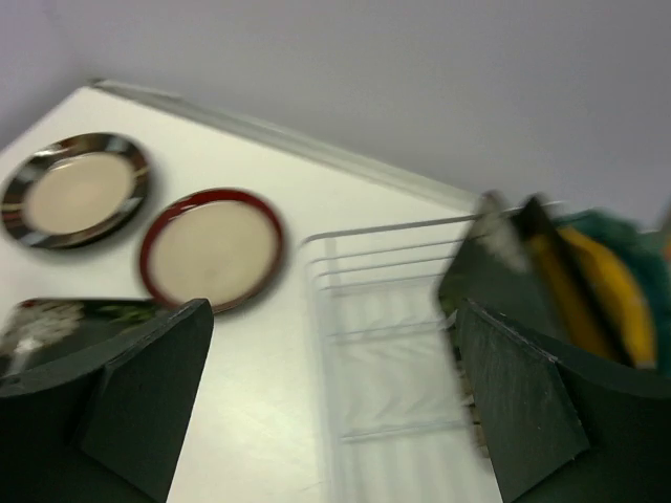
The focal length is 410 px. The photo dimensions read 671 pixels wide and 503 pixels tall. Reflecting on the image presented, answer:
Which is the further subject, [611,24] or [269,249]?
[269,249]

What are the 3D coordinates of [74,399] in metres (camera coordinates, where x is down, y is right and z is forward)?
(0.027, -0.046, 0.073)

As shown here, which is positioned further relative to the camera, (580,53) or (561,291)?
(580,53)

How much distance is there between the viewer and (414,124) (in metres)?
0.557

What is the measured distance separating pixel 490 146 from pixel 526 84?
0.097m

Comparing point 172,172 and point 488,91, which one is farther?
point 172,172

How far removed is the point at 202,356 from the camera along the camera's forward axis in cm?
14.1

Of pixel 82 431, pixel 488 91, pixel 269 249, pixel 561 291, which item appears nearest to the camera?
pixel 82 431

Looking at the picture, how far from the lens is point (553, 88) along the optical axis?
1.418 feet

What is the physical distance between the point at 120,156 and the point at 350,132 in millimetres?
365

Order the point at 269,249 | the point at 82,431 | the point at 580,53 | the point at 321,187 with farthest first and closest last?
the point at 321,187, the point at 269,249, the point at 580,53, the point at 82,431

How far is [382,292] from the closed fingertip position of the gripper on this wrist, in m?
0.380

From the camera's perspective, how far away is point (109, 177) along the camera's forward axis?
0.631m

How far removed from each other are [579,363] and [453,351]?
413mm

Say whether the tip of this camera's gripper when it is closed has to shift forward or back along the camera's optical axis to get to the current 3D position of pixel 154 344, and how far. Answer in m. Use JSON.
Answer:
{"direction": "back", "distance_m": 0.045}

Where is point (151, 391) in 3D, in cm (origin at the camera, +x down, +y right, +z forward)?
(3.5, -4.5, 10.2)

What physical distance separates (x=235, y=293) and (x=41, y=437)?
0.465 metres

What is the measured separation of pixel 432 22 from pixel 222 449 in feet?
1.654

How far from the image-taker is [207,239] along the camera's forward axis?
570 mm

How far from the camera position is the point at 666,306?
0.982ft

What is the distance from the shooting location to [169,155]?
675 mm

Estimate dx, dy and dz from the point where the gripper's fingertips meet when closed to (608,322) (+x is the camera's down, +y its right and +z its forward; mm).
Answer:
(27, 183, 121)

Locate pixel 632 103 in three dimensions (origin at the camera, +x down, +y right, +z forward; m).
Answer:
(-0.147, 0.300, 0.408)

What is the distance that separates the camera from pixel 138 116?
73.3cm

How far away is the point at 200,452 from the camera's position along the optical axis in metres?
0.432

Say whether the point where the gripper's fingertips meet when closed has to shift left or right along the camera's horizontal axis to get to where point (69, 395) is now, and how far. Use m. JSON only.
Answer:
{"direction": "left", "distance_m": 0.046}

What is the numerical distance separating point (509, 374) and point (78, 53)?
3.143 feet
